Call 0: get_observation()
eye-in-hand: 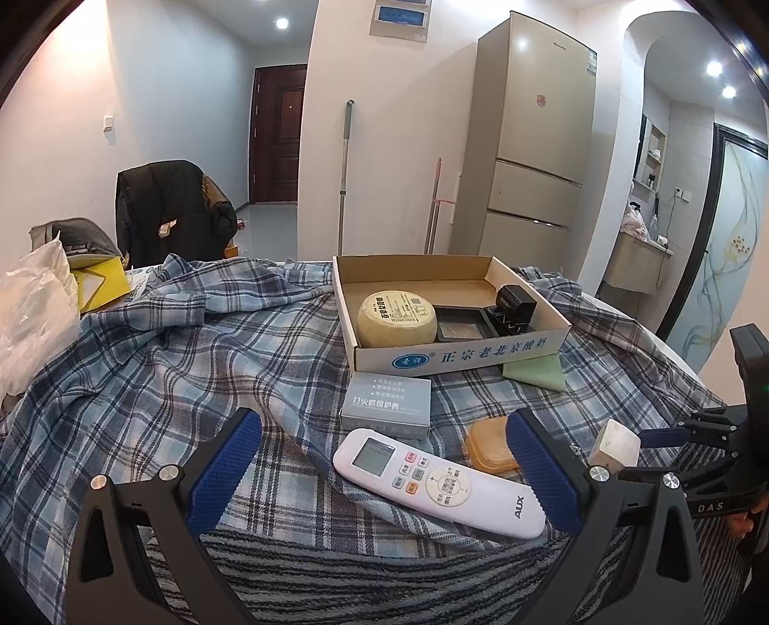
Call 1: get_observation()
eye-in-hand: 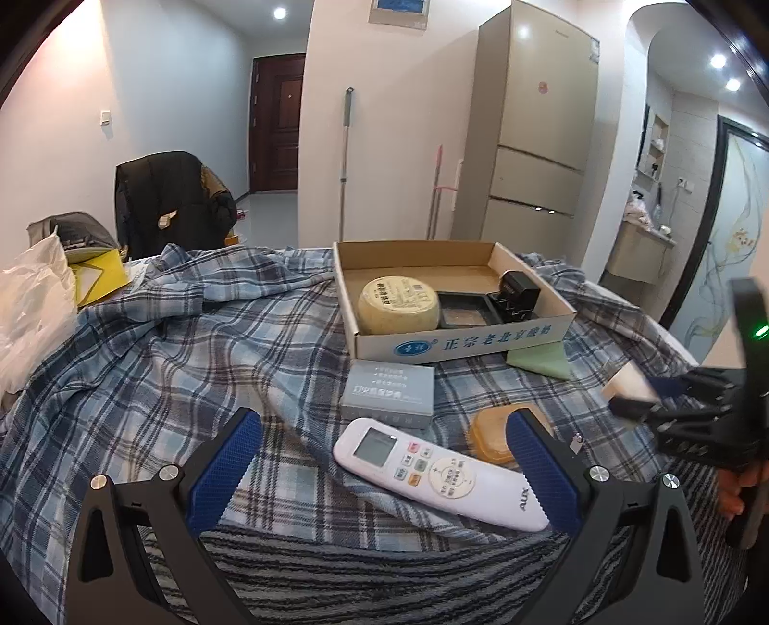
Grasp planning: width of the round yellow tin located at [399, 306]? Looks like 0.070 m.
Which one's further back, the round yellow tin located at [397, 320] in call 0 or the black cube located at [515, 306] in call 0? I'd go with the black cube.
